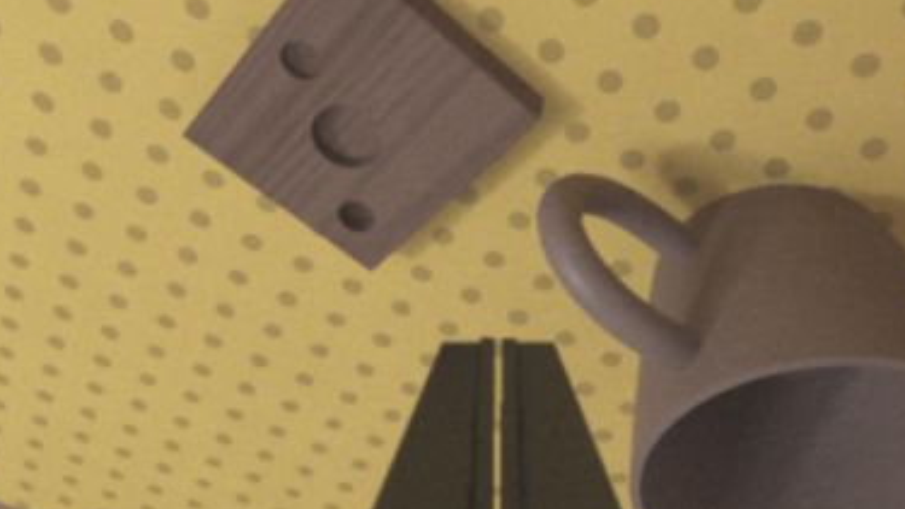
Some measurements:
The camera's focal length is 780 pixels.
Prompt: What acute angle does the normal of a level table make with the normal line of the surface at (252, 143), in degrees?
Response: 0

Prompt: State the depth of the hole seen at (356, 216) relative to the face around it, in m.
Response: 0.006

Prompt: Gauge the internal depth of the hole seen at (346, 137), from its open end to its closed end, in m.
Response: 0.005

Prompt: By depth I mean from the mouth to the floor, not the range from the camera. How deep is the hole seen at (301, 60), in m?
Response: 0.004

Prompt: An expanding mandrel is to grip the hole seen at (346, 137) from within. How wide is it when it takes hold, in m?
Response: 0.019

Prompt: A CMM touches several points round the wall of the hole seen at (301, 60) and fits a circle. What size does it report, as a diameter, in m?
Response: 0.010

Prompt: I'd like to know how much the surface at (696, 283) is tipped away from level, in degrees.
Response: 83

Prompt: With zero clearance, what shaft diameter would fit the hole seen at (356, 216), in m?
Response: 0.011

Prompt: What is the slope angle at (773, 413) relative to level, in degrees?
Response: 82

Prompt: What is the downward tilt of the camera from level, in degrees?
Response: 50

